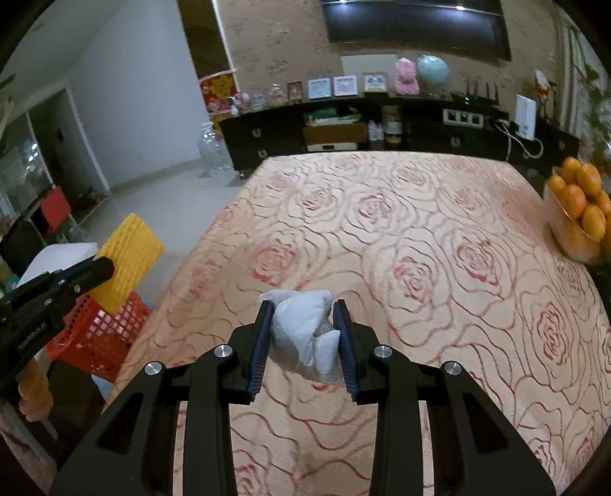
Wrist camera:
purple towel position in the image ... purple towel not visible
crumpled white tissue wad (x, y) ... 305,327
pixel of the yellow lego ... not in view
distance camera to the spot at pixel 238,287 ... 272 mm
